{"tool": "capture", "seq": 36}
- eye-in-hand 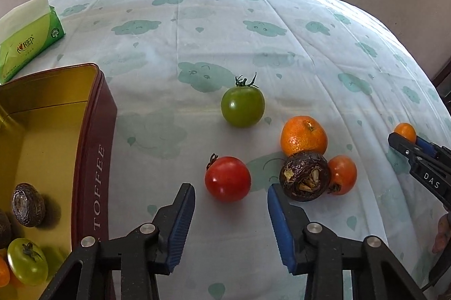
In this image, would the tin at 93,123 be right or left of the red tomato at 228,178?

left

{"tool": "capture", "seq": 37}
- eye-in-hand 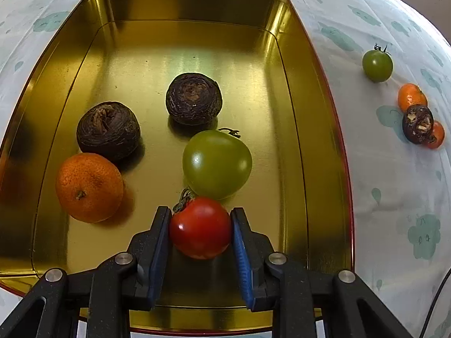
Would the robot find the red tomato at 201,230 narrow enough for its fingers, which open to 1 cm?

no

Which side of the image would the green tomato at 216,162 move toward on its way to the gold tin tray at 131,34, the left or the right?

left

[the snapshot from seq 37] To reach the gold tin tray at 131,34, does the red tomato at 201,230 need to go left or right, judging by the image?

left

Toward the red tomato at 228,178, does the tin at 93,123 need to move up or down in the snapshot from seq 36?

down

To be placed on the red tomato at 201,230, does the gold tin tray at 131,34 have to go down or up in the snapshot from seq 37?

down

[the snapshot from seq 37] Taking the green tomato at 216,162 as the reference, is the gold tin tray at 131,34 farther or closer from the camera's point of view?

farther

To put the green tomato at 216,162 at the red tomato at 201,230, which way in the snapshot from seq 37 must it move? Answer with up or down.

down

